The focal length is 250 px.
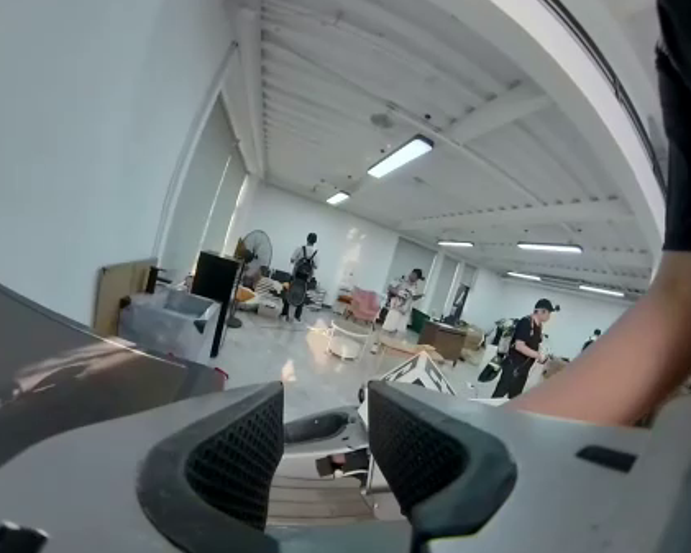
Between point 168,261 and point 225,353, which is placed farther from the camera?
point 225,353

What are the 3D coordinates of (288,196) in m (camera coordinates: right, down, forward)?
(-1.157, -1.640, 4.773)

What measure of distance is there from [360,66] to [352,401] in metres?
3.149

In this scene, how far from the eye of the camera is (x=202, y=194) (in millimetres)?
2576

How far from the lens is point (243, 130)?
284.6 centimetres

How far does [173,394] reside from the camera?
24.2 centimetres

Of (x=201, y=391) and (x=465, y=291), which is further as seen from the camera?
(x=465, y=291)

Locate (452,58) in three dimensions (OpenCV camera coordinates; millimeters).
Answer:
(765, -1488, 1293)

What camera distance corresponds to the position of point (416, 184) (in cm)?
386.8

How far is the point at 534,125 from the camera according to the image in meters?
1.619

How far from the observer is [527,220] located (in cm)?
342.7

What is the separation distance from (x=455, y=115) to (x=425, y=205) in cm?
292.7

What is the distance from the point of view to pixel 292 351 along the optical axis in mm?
3263

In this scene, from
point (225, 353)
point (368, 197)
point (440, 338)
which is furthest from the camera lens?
point (368, 197)

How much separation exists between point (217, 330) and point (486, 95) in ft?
10.637

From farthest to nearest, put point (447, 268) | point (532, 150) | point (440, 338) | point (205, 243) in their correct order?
point (447, 268) → point (440, 338) → point (205, 243) → point (532, 150)

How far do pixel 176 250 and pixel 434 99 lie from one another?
2.916 m

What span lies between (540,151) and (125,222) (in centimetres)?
331.2

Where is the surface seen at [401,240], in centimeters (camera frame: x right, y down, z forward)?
(123.7, -79.3, 537.9)

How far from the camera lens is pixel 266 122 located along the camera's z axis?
3034 mm

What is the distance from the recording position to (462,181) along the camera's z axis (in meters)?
3.162

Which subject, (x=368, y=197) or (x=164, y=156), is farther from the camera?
(x=368, y=197)

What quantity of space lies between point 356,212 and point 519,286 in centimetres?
486.4
